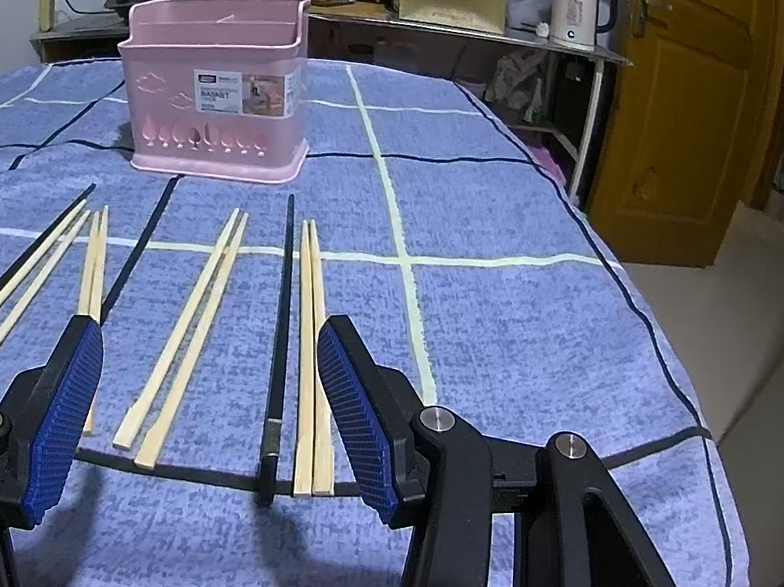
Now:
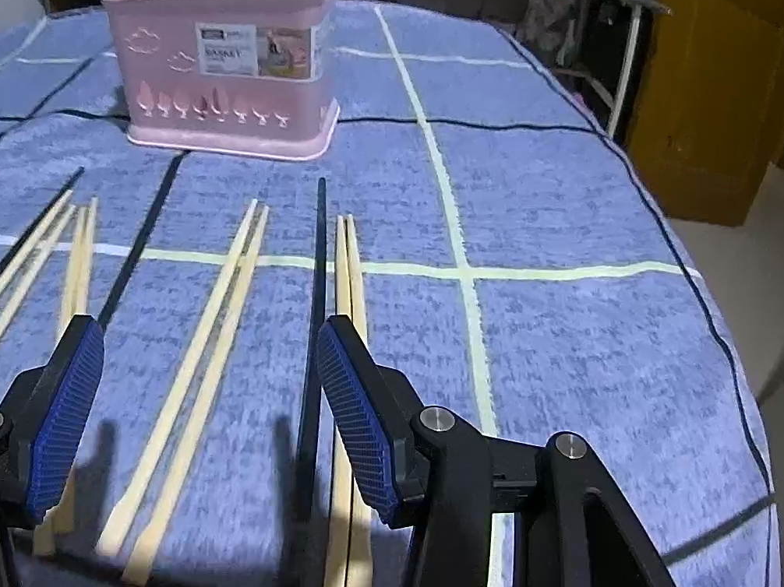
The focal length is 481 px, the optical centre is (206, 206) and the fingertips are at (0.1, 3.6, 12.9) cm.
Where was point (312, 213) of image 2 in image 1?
[283, 218]
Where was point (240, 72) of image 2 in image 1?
[228, 110]
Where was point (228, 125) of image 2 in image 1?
[216, 154]
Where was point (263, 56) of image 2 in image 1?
[246, 97]
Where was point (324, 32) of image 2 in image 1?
[298, 83]
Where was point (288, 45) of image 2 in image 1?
[267, 89]
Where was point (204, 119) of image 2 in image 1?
[197, 149]
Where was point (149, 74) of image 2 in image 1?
[153, 110]
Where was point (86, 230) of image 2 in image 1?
[101, 227]
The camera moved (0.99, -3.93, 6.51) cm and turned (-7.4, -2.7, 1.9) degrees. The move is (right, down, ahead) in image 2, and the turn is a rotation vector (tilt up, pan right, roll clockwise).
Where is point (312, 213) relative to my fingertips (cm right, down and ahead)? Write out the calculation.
Match in image 1: (283, 218)
Lens distortion: small
Without the rotation = (283, 218) rotated by (7.4, 2.7, -1.9) degrees = (306, 153)
Disparity in y = 153 - 213 = -60 px
Pixels from centre = 153 - 206 = -53 px
Depth = (focal length × move down - pixels from centre × move ahead) / disparity = (481 × (-3.93) - (-53) × 6.51) / (-60) = (-1890.33 - (-345.03)) / (-60) = -1545.3 / (-60) = 25.8 cm
Right of the camera ≈ 5.8 cm
Down from the camera ≈ 0.3 cm
Offset = (right, down, depth) - fingertips = (5.8, 0.3, 25.8) - (0.1, 3.6, 12.9) = (5.7, -3.3, 12.9) cm
Is that point where the fingertips would close? no
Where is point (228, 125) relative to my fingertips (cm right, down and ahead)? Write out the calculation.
Match in image 1: (216, 154)
Lens distortion: small
Without the rotation = (216, 154) rotated by (7.4, 2.7, -1.9) degrees = (236, 89)
Disparity in y = 89 - 125 = -36 px
Pixels from centre = 89 - 206 = -117 px
Depth = (focal length × move down - pixels from centre × move ahead) / disparity = (481 × (-3.93) - (-117) × 6.51) / (-36) = (-1890.33 - (-761.67)) / (-36) = -1128.66 / (-36) = 31.4 cm
Right of the camera = (x - centre x) × depth / focal length = (228 - 206) × 31.4 / 481 = 1.4 cm
Down from the camera = (y - centre y) × depth / focal length = (125 - 206) × 31.4 / 481 = -5.3 cm
Offset = (right, down, depth) - fingertips = (1.4, -5.3, 31.4) - (0.1, 3.6, 12.9) = (1.3, -8.9, 18.5) cm
Is that point where the fingertips would close? no
